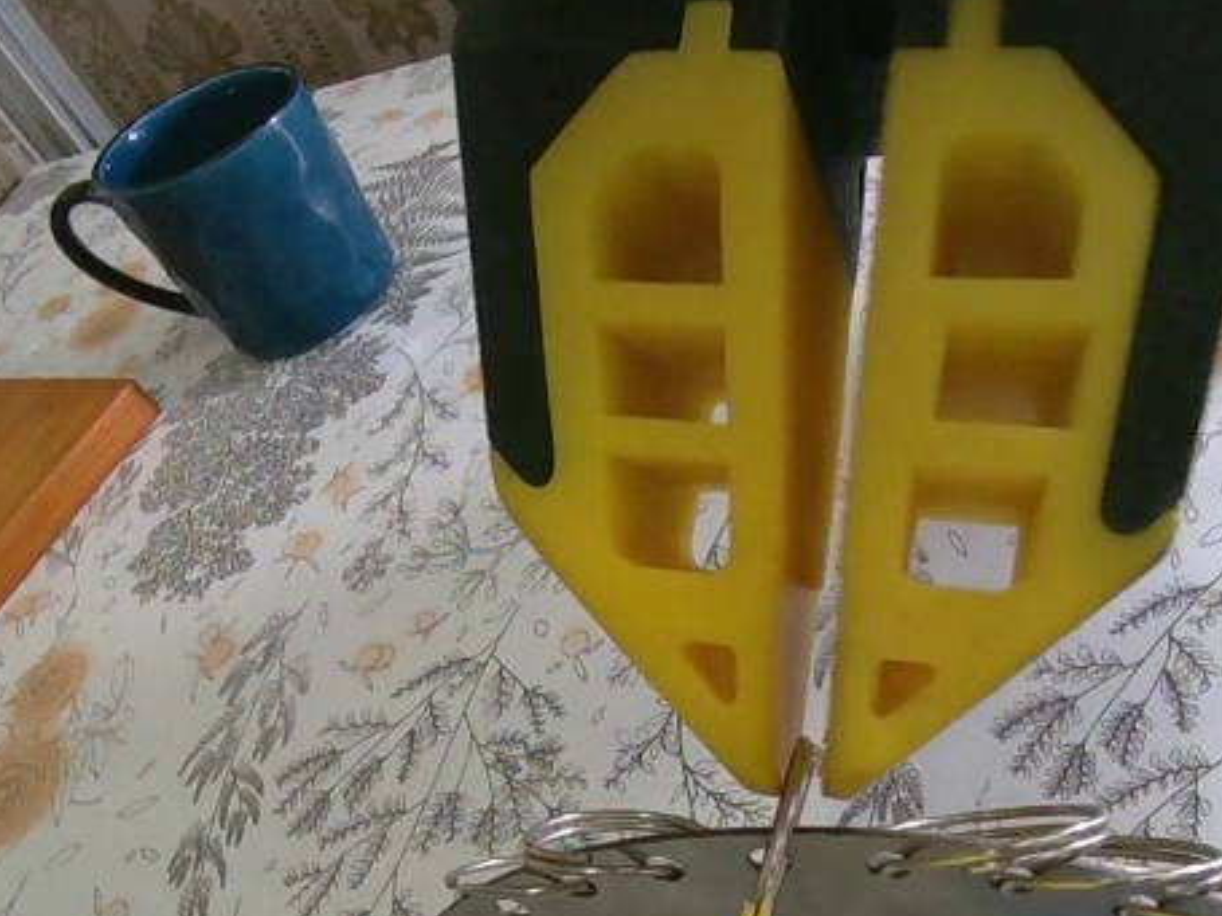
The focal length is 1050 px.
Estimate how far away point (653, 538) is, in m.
0.09
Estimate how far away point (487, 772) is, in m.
0.28
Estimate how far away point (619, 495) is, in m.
0.09
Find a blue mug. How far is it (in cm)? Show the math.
Pixel: (235, 184)
Opposite edges: (151, 111), (287, 356)
Size in the image = √((287 - 151)² + (356 - 111)²) = 280 px
Actual size ≈ 11.2 cm
Distance from the camera = focal length × actual size / size in the image = 1050 × 11.2 / 280 = 42.0 cm
